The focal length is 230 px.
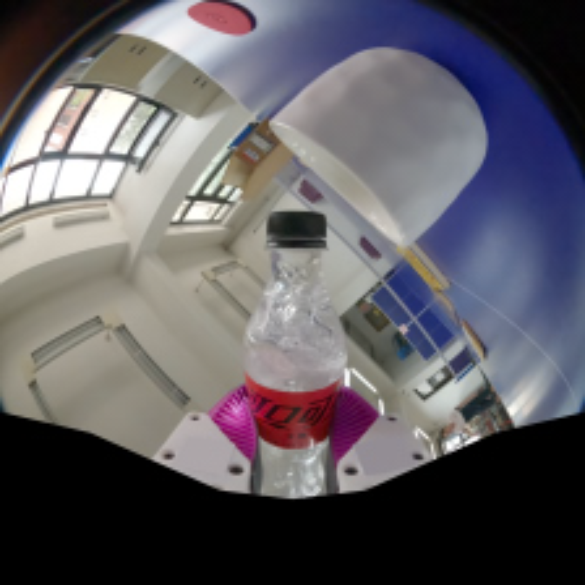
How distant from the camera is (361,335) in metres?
8.980

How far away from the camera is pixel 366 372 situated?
272.43 inches

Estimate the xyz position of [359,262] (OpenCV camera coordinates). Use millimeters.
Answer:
(1852, -820, 6190)

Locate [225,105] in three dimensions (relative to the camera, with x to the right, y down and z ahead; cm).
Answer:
(-84.9, -235.7, 205.3)

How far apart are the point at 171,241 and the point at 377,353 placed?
871.6cm

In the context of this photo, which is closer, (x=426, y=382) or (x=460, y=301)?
(x=460, y=301)

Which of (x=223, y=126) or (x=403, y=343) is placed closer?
(x=223, y=126)

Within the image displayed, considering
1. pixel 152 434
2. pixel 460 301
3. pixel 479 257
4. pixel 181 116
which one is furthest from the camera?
pixel 181 116

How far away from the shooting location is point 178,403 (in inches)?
80.78

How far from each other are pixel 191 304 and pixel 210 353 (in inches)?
31.14

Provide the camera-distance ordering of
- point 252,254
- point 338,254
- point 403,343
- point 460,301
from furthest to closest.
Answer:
point 403,343 > point 252,254 > point 338,254 > point 460,301

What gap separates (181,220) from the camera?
4.356 m

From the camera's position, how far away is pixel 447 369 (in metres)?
6.556

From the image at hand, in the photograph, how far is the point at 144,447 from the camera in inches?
63.89

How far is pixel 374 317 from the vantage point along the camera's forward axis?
28.793 feet

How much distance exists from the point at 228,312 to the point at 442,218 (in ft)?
15.618

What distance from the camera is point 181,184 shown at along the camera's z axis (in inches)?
104.27

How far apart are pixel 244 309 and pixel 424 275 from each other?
3965mm

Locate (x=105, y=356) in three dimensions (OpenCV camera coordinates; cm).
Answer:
(-236.8, 82.0, 203.9)

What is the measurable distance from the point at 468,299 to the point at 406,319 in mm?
6390

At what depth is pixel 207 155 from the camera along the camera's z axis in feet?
8.443

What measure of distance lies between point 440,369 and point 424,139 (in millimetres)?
8841

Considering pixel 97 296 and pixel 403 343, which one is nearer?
pixel 97 296
